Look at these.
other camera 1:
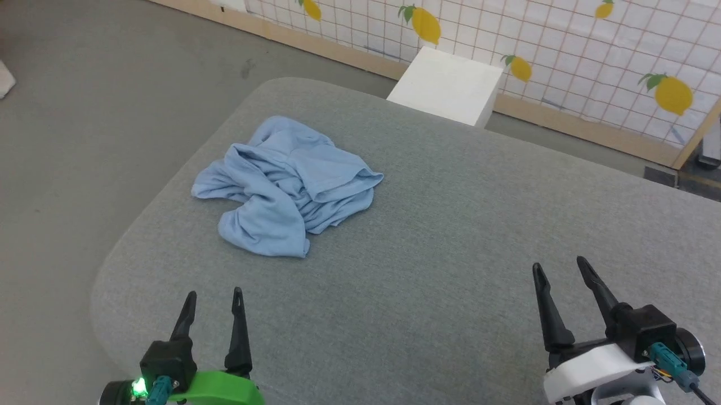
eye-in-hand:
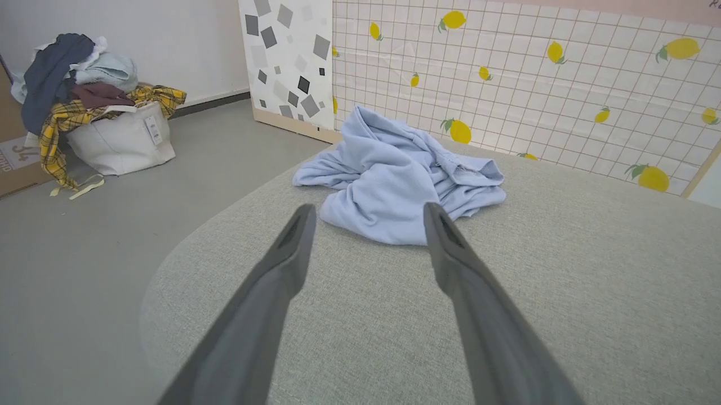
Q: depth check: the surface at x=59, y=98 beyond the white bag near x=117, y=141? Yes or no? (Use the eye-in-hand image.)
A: no
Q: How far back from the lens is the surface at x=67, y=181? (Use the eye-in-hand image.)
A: The depth is 91 centimeters.
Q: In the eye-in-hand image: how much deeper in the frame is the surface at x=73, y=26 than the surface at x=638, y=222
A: Roughly 72 centimeters farther from the camera.
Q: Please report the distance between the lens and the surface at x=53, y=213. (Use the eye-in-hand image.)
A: 85 centimeters.
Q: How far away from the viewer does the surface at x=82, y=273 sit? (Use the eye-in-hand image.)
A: The camera is 66 centimeters from the surface at x=82, y=273.
